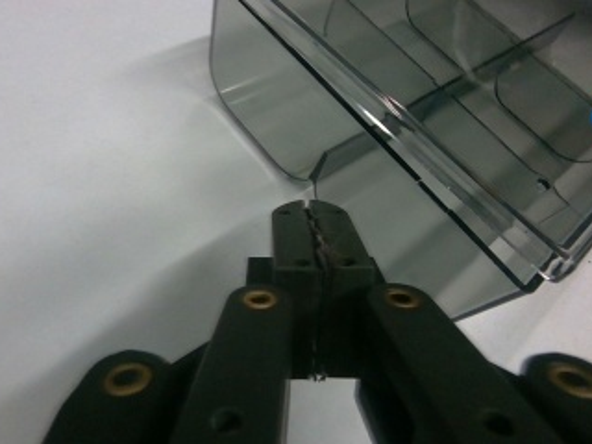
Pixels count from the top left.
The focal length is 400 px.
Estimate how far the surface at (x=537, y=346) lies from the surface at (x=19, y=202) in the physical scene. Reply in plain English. Taking depth into account, the surface at (x=19, y=202) and the surface at (x=537, y=346) are 175 millimetres apart.
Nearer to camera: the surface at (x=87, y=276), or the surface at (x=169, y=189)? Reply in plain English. Comparing how far the surface at (x=87, y=276) and the surface at (x=169, y=189) are from the camera, the nearer is the surface at (x=87, y=276).
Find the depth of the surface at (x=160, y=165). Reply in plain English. Looking through the camera, the surface at (x=160, y=165) is about 136 millimetres away.
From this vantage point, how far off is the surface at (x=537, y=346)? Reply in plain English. The distance from the camera to the surface at (x=537, y=346) comes out to 142 millimetres.
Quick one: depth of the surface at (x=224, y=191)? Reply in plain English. The surface at (x=224, y=191) appears at a camera distance of 138 millimetres.
